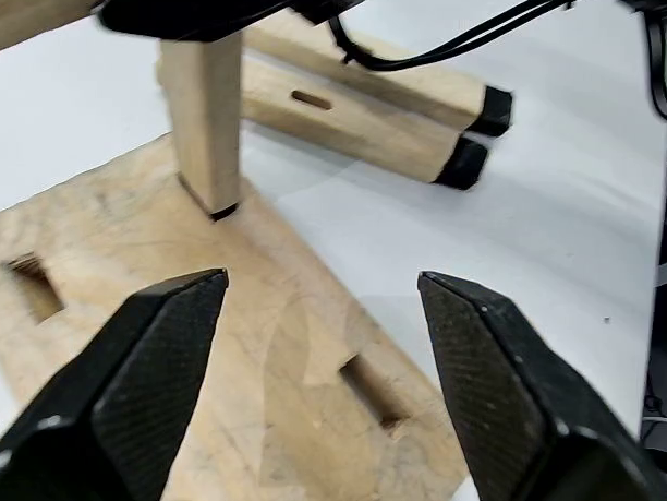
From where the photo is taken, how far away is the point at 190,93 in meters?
0.127

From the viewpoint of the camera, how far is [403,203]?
235 millimetres

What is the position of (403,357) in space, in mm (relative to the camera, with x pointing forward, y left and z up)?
(159, -34, -52)

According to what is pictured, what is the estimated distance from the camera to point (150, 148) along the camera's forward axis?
197 mm

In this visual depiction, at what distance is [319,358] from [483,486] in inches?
3.77

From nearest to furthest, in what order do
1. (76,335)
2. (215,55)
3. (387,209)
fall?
(215,55), (76,335), (387,209)

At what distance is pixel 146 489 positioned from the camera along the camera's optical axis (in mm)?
60

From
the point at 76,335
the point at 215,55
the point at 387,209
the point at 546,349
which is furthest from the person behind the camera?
the point at 387,209

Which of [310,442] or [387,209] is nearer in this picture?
[310,442]

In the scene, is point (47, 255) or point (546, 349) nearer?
point (546, 349)

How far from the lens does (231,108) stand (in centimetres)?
13.6

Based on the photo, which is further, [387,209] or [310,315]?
[387,209]

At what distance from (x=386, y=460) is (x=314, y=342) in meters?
0.058

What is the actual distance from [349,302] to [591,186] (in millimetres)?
234

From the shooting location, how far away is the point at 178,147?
16.5cm

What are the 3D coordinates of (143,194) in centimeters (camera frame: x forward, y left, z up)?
(18.3, 10.5, 3.0)

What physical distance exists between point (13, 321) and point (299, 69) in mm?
229

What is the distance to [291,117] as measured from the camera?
24.0 cm

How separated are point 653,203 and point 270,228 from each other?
0.304 meters

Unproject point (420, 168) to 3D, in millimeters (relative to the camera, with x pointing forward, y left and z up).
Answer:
(240, -62, 58)

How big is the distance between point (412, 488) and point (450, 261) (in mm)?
134

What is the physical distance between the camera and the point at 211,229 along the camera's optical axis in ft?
0.581

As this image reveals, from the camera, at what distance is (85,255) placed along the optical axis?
164 millimetres
